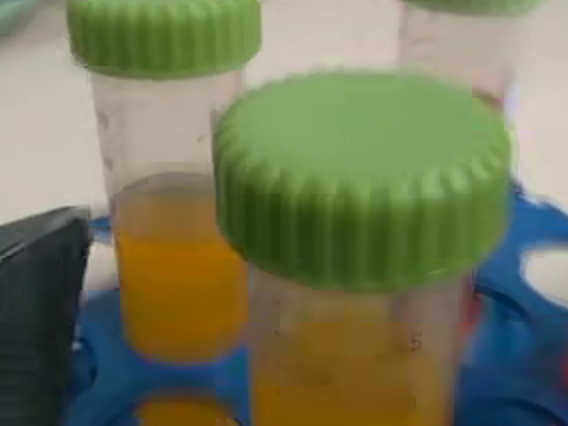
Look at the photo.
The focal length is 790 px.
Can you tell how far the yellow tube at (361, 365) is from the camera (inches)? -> 4 in
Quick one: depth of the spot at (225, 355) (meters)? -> 0.17 m
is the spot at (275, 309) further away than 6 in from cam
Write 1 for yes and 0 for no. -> 0
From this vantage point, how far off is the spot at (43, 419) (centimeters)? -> 8 cm
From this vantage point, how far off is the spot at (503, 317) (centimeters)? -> 18 cm
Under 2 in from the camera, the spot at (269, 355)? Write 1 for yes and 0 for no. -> 0
